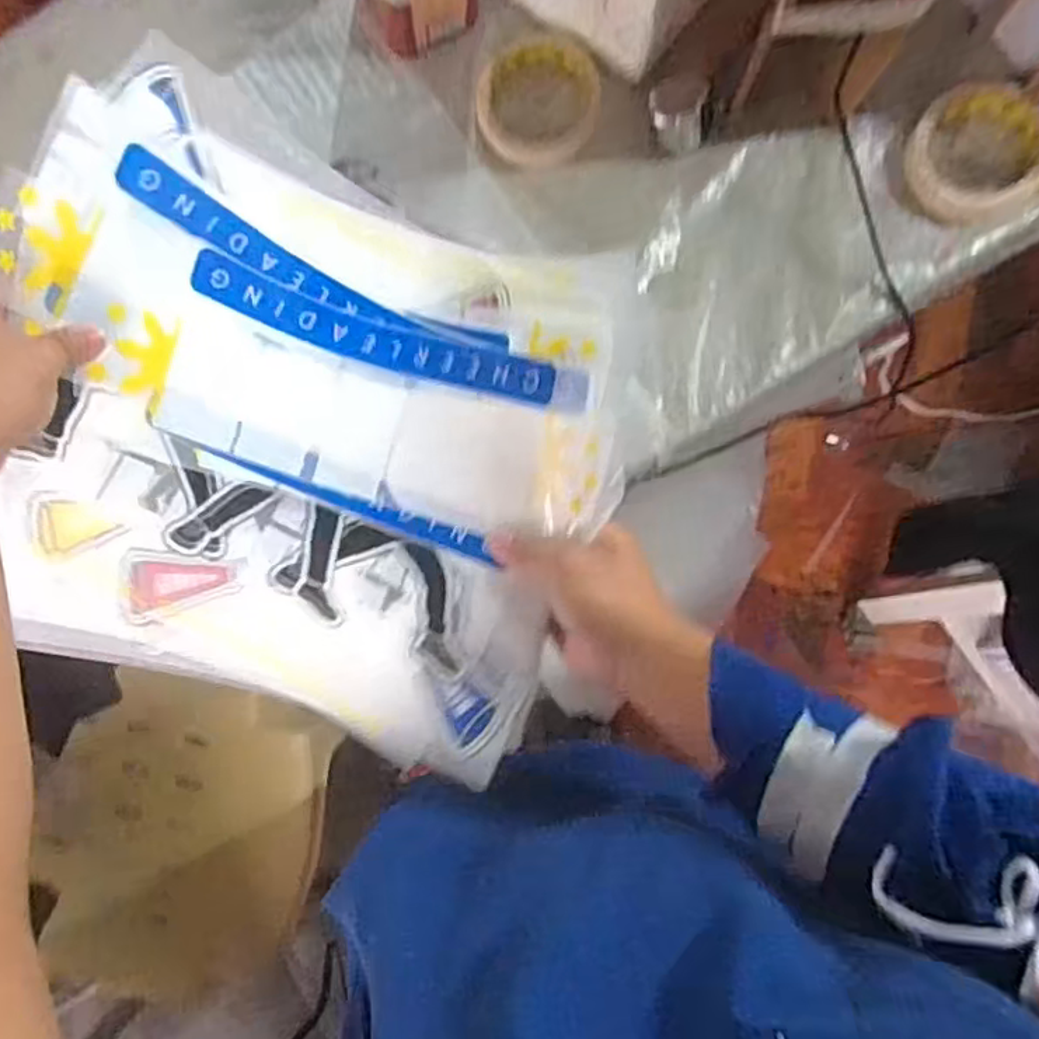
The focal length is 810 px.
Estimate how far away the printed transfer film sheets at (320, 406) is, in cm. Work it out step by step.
Endpoints: (0, 236), (622, 494)
True size: about 42.3 cm
Size in the image = sqrt((622 - 0)^2 + (494 - 236)^2) = 673 px
Depth = focal length * true size / size in the image = 810 * 42.3 / 673 = 50.9 cm
